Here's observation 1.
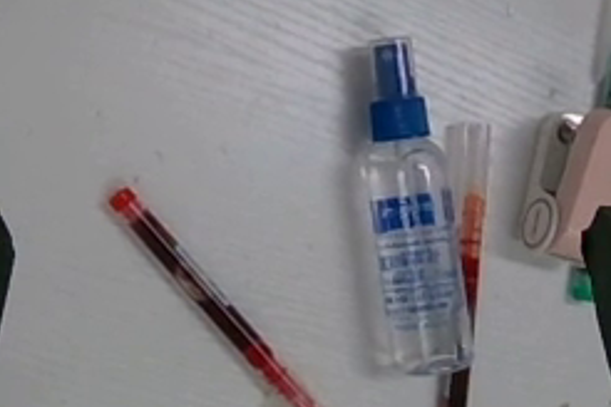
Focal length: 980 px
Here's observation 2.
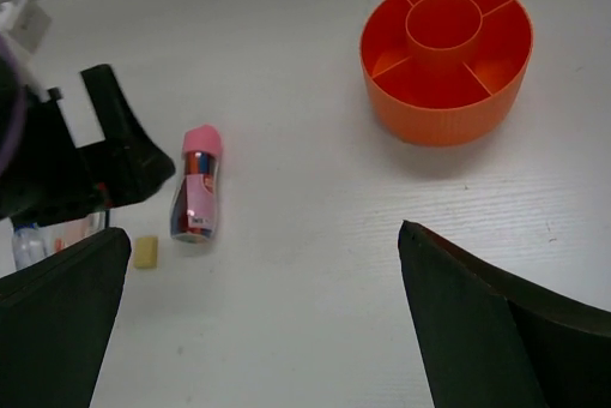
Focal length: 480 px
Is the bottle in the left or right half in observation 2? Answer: left
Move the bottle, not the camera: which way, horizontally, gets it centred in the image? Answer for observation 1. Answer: left
